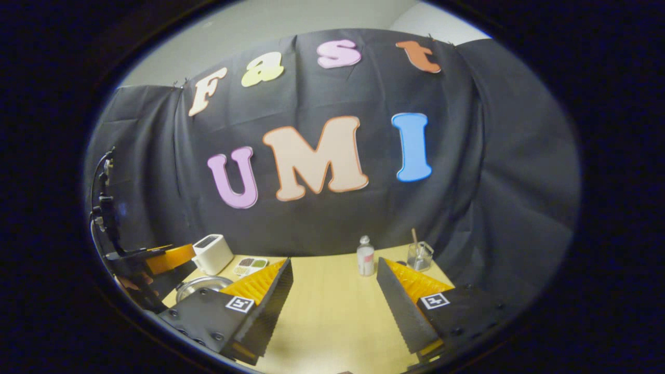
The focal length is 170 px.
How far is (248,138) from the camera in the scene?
616 mm

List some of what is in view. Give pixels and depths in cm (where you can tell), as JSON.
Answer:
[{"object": "wooden table", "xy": [332, 311], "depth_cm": 40.4}, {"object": "glass jar", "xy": [420, 255]}, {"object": "pot", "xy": [200, 285]}, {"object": "small bottle", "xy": [366, 255], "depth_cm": 53.0}]

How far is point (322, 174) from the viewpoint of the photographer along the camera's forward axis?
65.7 centimetres

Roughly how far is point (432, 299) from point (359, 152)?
2.044 ft

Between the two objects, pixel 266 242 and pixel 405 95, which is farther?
pixel 266 242

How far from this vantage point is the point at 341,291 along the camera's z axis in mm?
503

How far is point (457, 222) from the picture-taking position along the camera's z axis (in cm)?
69.0

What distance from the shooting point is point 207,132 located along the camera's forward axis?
0.604 m

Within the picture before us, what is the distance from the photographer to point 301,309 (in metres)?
0.423

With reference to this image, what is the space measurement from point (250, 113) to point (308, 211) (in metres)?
0.554

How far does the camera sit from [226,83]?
53.5 cm

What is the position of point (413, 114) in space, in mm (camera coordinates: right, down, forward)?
(341, -369, 578)

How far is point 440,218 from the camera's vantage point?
27.38 inches

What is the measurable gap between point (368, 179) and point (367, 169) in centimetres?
4.8

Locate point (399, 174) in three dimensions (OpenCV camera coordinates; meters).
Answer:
(0.274, -0.080, 0.652)

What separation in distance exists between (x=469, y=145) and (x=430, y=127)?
247 millimetres

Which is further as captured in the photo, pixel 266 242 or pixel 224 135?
pixel 266 242
